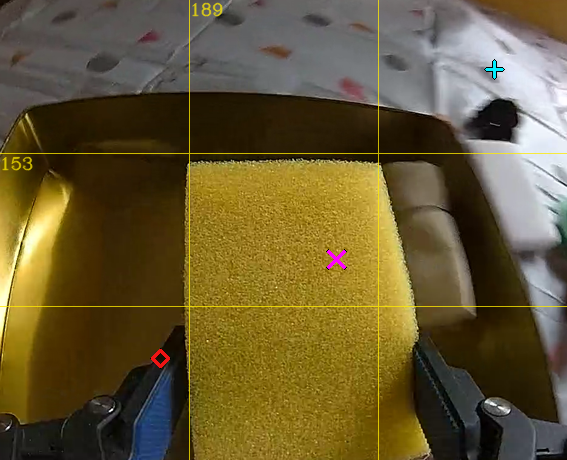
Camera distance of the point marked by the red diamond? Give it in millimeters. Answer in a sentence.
In this image, the depth of the point marked by the red diamond is roughly 94 mm.
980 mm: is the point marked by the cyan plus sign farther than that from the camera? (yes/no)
No
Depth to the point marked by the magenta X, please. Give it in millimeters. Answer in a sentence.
The photo places the point marked by the magenta X at a depth of 114 mm.
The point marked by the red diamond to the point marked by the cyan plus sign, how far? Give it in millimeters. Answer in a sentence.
The straight-line distance between the point marked by the red diamond and the point marked by the cyan plus sign is 528 mm.
